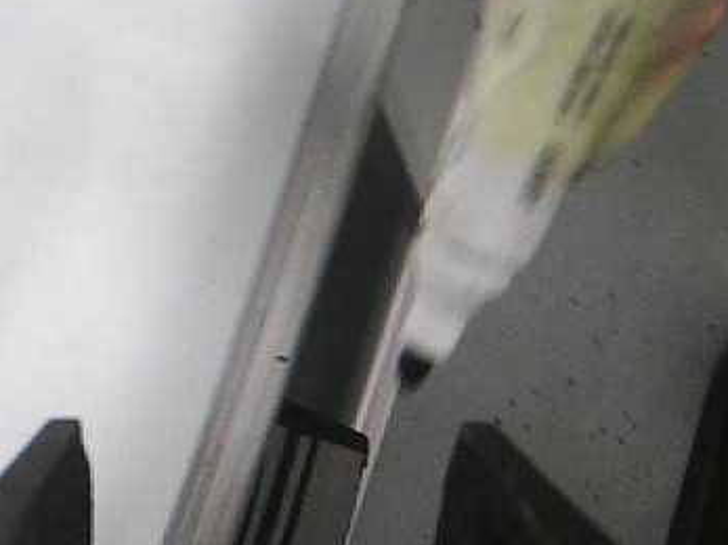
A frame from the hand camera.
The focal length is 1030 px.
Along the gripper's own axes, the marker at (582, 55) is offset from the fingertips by 0.036 metres right, 0.046 metres up and 0.018 metres forward.
